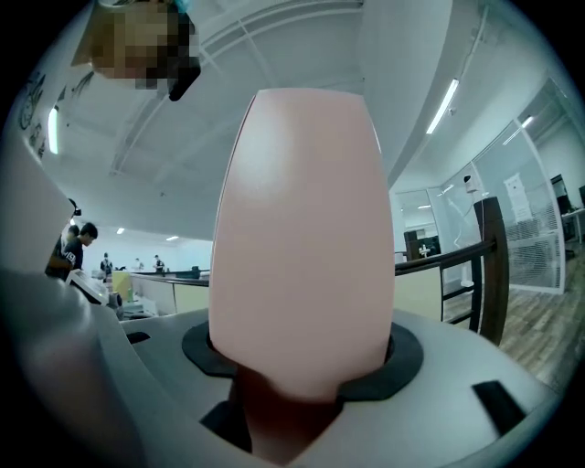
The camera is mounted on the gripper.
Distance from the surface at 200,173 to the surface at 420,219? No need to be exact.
559 centimetres.

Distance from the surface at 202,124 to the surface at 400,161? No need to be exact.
329 centimetres.

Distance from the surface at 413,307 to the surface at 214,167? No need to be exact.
403 centimetres.

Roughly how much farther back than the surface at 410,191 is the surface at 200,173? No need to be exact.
42 centimetres.

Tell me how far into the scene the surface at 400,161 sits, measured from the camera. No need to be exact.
145 centimetres.

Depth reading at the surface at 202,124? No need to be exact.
183 centimetres.

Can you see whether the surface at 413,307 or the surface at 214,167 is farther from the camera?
The surface at 214,167.

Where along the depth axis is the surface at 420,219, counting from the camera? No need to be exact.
267 centimetres.

